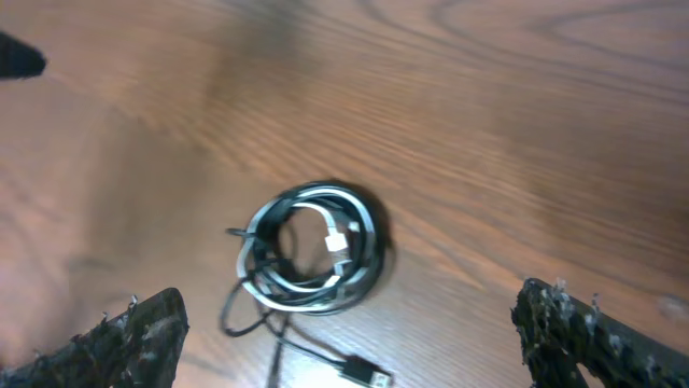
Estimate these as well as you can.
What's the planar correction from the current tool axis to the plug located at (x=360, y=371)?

Move the gripper 15 mm right and 182 mm down.

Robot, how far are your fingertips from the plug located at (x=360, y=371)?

Distance is 223 mm.

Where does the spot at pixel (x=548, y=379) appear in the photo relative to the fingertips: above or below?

In the photo, the spot at pixel (x=548, y=379) is below the fingertips.

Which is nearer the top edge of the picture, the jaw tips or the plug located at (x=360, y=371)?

The jaw tips are nearer the top of the picture than the plug located at (x=360, y=371).

